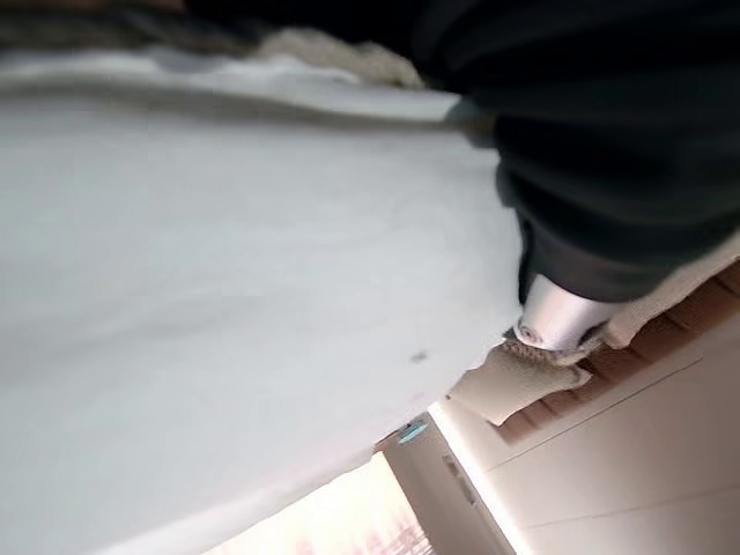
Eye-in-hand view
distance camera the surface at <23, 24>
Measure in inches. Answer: Approx. 4.6 in.
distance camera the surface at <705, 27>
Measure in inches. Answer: Approx. 4.1 in.
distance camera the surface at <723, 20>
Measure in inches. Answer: Approx. 4.1 in.
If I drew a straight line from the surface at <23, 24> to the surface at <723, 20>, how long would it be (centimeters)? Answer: Approx. 21.9 cm.
